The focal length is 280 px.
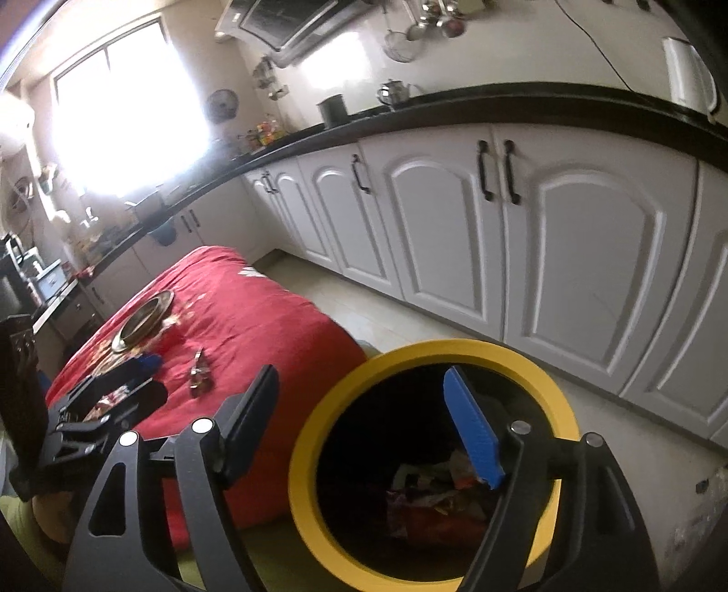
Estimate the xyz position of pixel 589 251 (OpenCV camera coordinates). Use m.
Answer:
(0.428, -0.091, 0.388)

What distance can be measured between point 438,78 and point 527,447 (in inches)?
50.01

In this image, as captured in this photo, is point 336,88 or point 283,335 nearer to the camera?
point 283,335

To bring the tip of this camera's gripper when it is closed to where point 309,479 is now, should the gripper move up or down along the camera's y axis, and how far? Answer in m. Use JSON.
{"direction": "down", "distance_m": 0.140}

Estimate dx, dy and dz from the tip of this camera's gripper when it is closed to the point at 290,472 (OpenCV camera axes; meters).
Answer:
(-0.071, 0.134, 0.102)

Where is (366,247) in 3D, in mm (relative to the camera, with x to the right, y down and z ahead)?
(19, -189, 1017)

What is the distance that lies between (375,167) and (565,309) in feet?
1.996

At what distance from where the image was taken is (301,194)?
1138 mm

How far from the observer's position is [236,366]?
0.292 meters

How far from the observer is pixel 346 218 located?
995mm

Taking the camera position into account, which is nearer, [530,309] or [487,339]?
[530,309]

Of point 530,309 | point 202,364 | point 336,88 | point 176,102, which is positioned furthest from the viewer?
point 176,102

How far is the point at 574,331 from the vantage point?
0.512 m

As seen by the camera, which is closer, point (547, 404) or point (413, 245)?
point (547, 404)

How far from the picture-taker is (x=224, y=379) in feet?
0.917

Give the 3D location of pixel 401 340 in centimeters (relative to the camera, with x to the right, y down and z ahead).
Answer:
(14.7, 15.1, 100.7)

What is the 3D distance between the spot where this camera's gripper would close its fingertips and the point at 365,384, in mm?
189

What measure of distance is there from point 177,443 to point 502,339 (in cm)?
82.7

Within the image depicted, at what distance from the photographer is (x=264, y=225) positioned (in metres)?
1.782

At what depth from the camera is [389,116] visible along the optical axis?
53.8 cm

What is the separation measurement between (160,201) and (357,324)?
4.847ft

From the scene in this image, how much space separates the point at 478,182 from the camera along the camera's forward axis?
51.1cm

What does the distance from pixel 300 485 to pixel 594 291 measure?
0.601 metres

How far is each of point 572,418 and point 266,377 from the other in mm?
250

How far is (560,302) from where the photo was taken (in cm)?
50.8

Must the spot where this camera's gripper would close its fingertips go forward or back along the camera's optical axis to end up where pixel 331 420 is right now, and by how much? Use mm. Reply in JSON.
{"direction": "forward", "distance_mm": 156}

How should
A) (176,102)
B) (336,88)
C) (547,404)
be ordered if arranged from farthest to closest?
(176,102)
(336,88)
(547,404)
